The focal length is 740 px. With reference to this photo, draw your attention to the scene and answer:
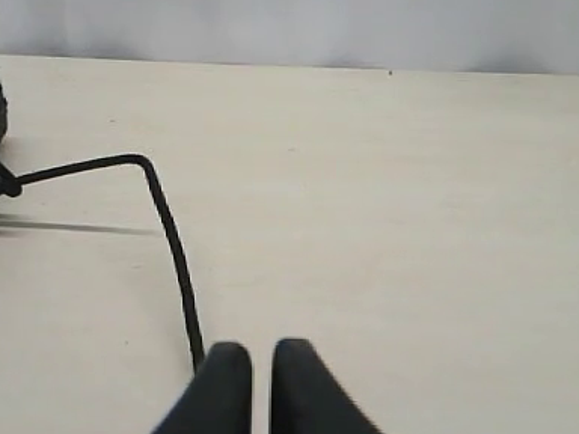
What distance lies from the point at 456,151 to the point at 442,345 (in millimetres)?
233

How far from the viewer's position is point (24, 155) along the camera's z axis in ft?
1.797

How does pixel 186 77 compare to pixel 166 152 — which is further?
pixel 186 77

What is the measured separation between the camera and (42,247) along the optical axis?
0.455 meters

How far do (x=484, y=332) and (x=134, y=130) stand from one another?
0.320 meters

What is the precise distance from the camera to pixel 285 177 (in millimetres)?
550

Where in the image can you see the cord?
(172,237)

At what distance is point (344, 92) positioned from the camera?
2.259 feet

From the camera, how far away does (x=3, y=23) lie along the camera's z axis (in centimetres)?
69.4

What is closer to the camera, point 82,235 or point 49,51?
point 82,235

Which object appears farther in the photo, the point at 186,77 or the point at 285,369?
the point at 186,77

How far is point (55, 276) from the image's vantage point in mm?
433

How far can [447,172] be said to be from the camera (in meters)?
0.575

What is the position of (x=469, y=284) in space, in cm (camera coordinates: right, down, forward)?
(10.9, 4.1, 46.0)

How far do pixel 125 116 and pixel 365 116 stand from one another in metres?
0.205

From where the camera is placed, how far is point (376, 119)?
645 mm

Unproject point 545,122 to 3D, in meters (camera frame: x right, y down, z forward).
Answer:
(0.220, -0.081, 0.663)

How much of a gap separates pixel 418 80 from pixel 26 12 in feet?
1.237
